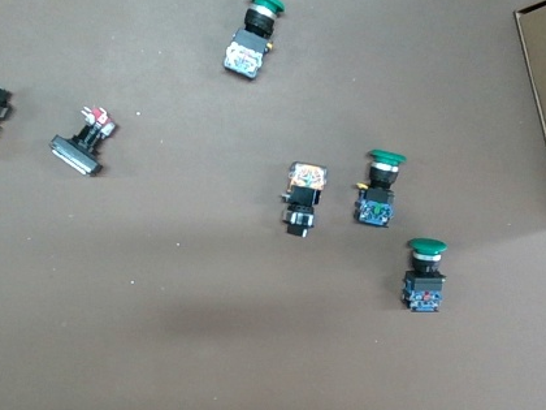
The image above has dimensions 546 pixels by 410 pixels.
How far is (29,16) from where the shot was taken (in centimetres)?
50.8

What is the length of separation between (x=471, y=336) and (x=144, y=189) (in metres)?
0.415

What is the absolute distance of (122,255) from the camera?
54.6cm

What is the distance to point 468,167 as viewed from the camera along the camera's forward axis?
1.883 feet

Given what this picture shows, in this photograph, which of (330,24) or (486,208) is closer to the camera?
(330,24)

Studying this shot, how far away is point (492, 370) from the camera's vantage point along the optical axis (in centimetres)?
60.6

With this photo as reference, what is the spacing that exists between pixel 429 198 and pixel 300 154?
0.153m

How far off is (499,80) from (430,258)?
205 millimetres

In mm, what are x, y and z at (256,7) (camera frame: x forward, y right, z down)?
(510, -17, -193)

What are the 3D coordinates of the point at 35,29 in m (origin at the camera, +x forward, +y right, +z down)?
(0.510, -0.241, -0.178)

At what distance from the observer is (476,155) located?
573mm

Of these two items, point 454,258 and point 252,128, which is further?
point 454,258

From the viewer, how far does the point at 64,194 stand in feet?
1.745

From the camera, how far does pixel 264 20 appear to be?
511 millimetres

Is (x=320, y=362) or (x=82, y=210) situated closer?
(x=82, y=210)

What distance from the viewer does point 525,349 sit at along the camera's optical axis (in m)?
0.607

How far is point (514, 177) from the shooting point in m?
0.580

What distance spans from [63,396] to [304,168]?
1.252 feet

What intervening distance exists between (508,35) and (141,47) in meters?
0.388

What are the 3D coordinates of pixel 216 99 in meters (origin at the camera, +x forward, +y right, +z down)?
(0.537, -0.060, -0.110)

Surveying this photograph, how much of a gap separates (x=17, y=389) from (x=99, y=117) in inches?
12.91
